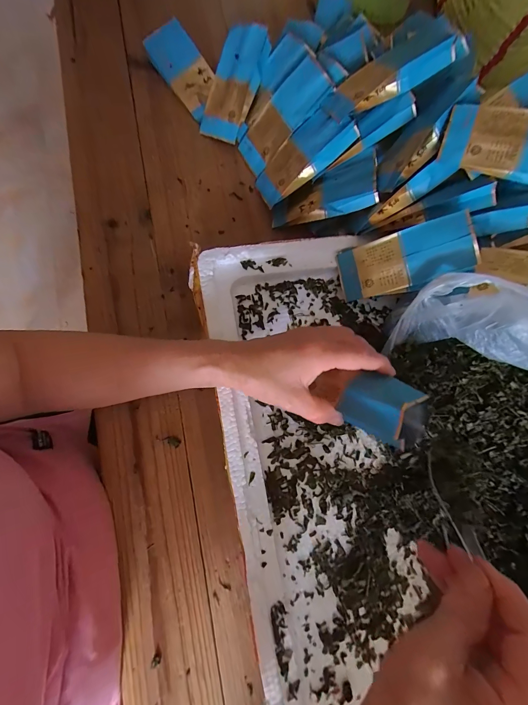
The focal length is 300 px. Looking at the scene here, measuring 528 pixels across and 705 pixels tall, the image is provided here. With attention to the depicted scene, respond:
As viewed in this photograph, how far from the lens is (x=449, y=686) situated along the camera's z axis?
0.507 feet

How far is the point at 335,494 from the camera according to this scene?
31.1 cm

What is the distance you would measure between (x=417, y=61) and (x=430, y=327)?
10.49 inches

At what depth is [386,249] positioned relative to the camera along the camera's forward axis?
12.66 inches

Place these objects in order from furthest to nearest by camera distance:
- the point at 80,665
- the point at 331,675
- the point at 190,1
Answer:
the point at 190,1
the point at 331,675
the point at 80,665

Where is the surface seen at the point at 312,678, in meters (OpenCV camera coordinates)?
(0.043, 0.291, 0.271)

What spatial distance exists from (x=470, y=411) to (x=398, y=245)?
180 mm

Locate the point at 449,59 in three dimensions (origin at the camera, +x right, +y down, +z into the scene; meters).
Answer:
(0.192, -0.305, 0.316)

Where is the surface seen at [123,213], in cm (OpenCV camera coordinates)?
(-16.7, -16.6, 36.2)

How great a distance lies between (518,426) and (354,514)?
0.17m

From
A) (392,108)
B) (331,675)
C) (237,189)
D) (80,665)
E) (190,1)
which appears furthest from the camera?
(190,1)

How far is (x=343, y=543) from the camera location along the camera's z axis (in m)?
0.30

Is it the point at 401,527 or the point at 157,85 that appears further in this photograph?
the point at 157,85

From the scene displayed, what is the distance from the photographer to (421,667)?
16.4 cm

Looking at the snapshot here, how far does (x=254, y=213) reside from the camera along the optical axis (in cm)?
40.2

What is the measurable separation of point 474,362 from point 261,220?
29.6cm

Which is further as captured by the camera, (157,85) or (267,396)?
(157,85)

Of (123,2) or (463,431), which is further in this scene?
(123,2)

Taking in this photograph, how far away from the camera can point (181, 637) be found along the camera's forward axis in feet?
0.94

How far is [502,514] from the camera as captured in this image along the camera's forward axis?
0.954 feet

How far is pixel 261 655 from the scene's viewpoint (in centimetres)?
24.7

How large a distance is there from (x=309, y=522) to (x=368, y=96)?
0.45 metres

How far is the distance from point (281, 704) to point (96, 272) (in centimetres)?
44.2
